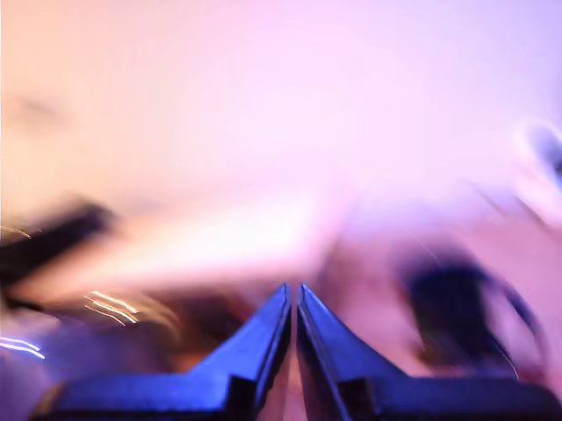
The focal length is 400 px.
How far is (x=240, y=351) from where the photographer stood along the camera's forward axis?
0.087 meters

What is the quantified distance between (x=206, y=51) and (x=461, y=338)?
61.1 centimetres

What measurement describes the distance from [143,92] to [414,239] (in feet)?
1.874

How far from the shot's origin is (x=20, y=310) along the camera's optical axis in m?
0.623

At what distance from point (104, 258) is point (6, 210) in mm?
568

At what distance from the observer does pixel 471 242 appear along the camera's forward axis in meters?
0.580

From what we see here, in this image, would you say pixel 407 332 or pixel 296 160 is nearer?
pixel 407 332

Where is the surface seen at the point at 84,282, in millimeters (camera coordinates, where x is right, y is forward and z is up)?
(-271, 540, -98)

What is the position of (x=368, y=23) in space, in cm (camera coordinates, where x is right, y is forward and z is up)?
(13.1, 64.0, 30.0)

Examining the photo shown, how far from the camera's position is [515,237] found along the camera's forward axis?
55.2 centimetres

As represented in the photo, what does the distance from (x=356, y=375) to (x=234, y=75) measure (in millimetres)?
713

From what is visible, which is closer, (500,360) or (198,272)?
(500,360)

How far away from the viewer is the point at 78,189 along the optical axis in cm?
90.9

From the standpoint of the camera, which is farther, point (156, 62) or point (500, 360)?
point (156, 62)

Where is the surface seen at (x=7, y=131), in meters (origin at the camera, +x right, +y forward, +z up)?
(-0.617, 0.887, 0.176)

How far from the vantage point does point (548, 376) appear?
34.1 cm

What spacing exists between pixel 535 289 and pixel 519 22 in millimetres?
404

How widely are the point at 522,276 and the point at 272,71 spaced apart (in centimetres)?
50.2

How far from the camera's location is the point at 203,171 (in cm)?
81.3

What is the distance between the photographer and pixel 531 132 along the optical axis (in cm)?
63.0

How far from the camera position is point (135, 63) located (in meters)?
0.756

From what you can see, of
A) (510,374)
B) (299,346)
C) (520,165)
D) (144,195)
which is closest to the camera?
(299,346)

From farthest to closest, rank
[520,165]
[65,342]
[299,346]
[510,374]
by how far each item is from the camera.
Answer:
[520,165], [65,342], [510,374], [299,346]
